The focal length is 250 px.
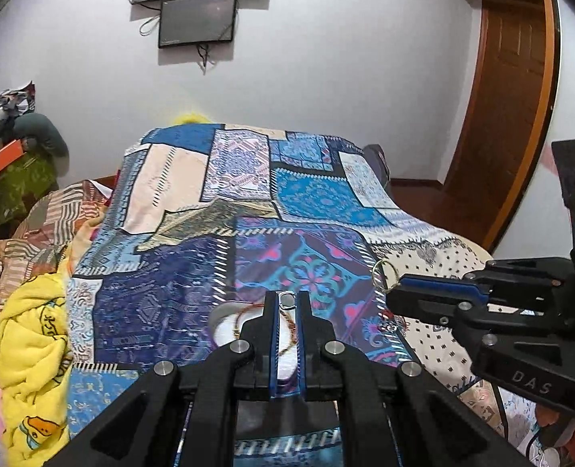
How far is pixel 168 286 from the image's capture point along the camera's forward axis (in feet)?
0.825

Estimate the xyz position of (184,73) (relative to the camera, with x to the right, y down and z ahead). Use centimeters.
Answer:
(-54.9, -85.6, 103.4)

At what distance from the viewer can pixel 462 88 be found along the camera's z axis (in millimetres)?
1405

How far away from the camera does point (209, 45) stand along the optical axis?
0.970 m

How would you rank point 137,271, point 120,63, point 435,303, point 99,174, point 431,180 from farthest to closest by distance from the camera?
point 431,180 > point 99,174 > point 120,63 > point 137,271 > point 435,303

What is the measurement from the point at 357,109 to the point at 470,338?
1631 millimetres

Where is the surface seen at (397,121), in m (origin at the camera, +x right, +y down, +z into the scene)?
(0.794, -0.810, 1.527)

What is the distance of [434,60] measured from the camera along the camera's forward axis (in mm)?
1234

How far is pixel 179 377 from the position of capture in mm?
60

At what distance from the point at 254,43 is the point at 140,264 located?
1.281 metres

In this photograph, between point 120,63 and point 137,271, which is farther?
point 120,63

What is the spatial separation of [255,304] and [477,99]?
221.7 cm

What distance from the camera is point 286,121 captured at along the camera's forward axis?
4.514 ft

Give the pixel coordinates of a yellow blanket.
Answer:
[35, 332]

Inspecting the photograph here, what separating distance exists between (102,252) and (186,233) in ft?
0.508

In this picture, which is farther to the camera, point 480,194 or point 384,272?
point 480,194

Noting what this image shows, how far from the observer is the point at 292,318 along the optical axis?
0.765 feet

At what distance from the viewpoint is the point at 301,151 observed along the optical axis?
714mm

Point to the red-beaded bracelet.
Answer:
(288, 328)

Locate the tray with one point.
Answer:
(218,318)
